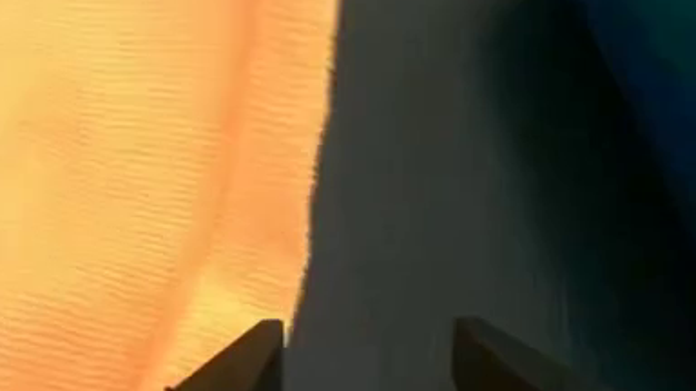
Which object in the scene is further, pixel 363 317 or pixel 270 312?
pixel 363 317

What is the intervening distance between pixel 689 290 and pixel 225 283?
181 mm

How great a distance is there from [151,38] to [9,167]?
0.05m

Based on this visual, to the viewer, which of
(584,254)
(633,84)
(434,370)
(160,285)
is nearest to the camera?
(160,285)

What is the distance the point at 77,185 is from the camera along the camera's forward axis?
13.8 cm

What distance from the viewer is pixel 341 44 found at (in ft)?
0.73

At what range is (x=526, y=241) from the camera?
206 millimetres

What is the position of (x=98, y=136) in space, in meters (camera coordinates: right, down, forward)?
(-0.063, -0.015, 0.145)

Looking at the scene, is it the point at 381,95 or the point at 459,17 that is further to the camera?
the point at 459,17

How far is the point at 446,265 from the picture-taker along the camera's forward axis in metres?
0.19

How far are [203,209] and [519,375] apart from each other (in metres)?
0.09

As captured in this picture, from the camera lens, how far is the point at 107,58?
0.15 meters

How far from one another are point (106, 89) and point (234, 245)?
0.05 meters

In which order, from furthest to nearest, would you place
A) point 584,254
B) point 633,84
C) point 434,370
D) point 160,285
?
point 633,84 → point 584,254 → point 434,370 → point 160,285

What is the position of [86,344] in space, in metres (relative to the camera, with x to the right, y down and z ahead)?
(-0.057, 0.032, 0.121)

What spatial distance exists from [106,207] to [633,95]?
221mm

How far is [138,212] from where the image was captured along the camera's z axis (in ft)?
0.46

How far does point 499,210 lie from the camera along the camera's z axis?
20.8 cm

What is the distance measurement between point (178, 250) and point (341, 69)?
0.345 ft

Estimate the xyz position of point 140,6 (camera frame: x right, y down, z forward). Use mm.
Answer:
(-58, -52, 162)

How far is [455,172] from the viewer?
0.691 feet

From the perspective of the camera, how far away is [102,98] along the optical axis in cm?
14.9

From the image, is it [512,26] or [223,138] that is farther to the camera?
[512,26]
